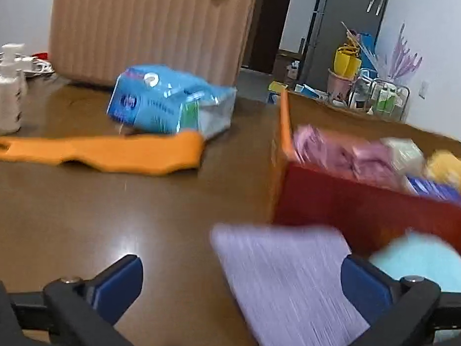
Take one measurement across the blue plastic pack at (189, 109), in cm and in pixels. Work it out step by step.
Real span ≈ 15.3 cm
Endpoints: (115, 86), (230, 122)
Apparent span = √((230 - 115)² + (122 - 86)²) = 121 px
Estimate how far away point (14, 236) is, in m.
0.22
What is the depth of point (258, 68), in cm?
467.4
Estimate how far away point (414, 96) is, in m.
1.90
